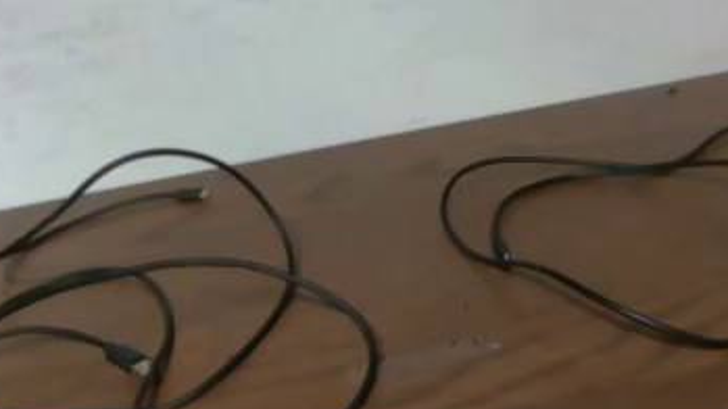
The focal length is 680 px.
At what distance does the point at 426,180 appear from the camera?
0.538 metres

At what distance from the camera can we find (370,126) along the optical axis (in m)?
0.626

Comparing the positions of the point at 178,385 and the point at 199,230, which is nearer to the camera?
the point at 178,385

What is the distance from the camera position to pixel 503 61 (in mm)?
612

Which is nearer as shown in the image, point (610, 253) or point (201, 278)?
point (610, 253)

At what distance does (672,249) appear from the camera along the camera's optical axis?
1.323 feet

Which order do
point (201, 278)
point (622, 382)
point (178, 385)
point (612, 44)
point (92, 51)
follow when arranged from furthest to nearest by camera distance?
point (612, 44), point (92, 51), point (201, 278), point (178, 385), point (622, 382)

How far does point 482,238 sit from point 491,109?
215 mm

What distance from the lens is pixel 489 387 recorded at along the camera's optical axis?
0.330 metres

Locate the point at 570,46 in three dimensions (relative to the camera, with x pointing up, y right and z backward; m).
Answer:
(0.140, 0.185, -0.612)

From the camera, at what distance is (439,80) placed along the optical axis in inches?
24.15

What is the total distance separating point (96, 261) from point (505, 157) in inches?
12.88

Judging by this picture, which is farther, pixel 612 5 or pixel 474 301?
pixel 612 5

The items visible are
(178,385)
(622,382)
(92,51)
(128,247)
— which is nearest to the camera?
(622,382)

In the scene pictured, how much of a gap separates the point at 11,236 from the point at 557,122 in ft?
1.567

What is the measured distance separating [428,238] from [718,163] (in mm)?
217

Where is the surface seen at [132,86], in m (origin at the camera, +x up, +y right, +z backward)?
(0.100, -0.198, -0.583)

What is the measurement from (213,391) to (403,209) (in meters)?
0.204

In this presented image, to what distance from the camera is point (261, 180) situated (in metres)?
0.588

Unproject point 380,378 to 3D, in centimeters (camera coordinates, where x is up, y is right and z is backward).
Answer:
(-9.1, 0.9, -34.9)

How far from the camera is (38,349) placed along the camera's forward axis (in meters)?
0.422

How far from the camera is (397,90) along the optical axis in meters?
0.613

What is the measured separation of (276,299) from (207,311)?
1.75 inches
